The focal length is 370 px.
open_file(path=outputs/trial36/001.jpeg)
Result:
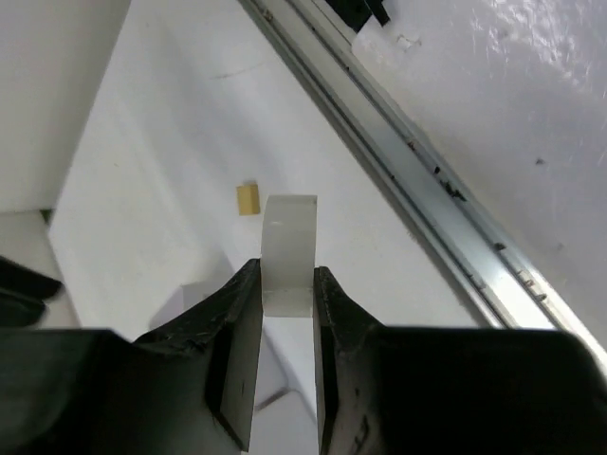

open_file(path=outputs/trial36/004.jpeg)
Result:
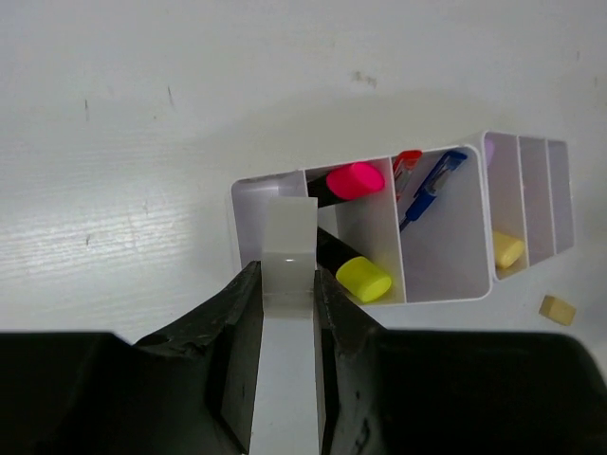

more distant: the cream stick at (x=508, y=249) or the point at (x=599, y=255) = The point at (x=599, y=255).
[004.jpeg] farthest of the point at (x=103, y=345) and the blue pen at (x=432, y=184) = The blue pen at (x=432, y=184).
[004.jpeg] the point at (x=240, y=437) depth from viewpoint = 9.7 cm.
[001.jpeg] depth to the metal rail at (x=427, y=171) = 28.7 cm.
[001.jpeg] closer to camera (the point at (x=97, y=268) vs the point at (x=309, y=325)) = The point at (x=309, y=325).
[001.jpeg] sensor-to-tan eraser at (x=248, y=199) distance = 39.2 cm.
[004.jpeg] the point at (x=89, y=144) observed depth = 29.0 cm.
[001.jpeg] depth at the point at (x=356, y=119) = 31.9 cm.
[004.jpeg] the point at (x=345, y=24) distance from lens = 34.1 cm.
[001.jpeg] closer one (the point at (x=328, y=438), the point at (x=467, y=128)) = The point at (x=328, y=438).
